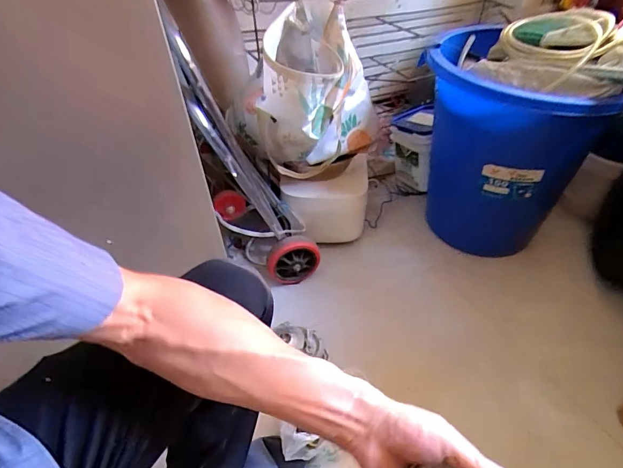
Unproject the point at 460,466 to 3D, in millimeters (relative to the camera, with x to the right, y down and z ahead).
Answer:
(128, 200, 312)

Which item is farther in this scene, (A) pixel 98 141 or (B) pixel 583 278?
(B) pixel 583 278

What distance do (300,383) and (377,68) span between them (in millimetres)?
1381

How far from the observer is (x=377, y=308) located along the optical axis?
0.993 meters

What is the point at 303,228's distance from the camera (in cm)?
104.2

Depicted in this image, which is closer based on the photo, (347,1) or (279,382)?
(279,382)

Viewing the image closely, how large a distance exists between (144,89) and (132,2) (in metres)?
0.109

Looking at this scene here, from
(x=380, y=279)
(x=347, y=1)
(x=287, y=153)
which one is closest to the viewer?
(x=287, y=153)

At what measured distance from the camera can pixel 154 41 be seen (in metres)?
0.536

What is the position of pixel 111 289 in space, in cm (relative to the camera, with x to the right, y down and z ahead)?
(-15.0, 4.3, 31.2)

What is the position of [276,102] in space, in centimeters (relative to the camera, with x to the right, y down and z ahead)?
(-5.9, -24.2, 74.3)

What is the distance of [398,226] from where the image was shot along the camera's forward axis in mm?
1212

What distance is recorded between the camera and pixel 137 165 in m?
0.659

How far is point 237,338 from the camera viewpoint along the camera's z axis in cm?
35.7

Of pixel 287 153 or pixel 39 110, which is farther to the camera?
pixel 287 153

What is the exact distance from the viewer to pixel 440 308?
0.988m

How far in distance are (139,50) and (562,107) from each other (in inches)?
29.44

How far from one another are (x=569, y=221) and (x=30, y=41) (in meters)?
1.358

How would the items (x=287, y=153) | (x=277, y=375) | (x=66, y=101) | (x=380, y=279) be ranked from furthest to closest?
(x=380, y=279), (x=287, y=153), (x=66, y=101), (x=277, y=375)

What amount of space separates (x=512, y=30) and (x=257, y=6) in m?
0.603

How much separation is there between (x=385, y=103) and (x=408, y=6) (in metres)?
0.344

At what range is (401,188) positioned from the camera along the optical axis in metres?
1.398

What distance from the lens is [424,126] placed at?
1.234 m
